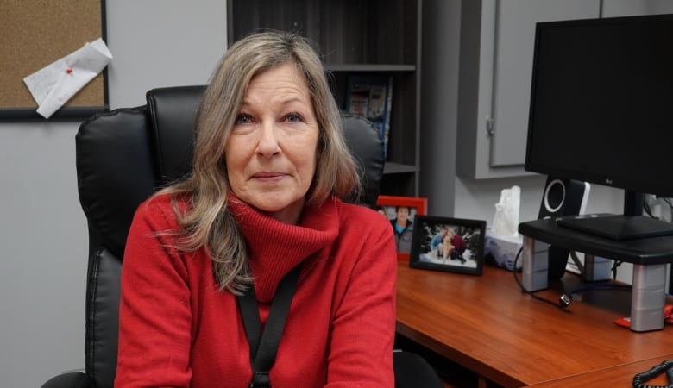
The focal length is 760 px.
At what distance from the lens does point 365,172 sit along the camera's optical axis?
5.48 feet

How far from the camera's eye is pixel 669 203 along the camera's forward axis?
3.04m

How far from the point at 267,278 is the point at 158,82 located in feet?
3.78

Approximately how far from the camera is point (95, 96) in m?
2.22

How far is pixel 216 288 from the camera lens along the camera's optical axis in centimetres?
133

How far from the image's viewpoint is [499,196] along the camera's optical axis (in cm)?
292

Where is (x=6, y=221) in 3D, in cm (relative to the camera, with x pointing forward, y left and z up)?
(218, 95, -8)

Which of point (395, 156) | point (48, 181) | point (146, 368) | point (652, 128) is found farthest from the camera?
point (395, 156)

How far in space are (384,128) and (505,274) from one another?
3.33 feet

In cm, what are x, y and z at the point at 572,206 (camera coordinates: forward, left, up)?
(192, -60, -3)

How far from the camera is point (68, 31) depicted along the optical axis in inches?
85.0

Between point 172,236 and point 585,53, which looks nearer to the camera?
point 172,236

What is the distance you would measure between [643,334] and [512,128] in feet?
4.13

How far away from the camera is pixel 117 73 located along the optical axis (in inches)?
88.4

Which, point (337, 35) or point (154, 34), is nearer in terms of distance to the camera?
point (154, 34)

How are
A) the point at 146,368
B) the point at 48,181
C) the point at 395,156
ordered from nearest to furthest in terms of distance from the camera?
the point at 146,368, the point at 48,181, the point at 395,156

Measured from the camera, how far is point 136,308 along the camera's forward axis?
1.27 metres

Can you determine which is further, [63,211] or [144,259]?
[63,211]

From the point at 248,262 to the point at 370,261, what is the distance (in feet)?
0.73

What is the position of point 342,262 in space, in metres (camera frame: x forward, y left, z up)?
(1.39, -0.01, -0.13)

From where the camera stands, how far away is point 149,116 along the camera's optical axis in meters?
1.53

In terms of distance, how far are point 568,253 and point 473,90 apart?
91cm

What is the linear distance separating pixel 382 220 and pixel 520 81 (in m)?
1.44
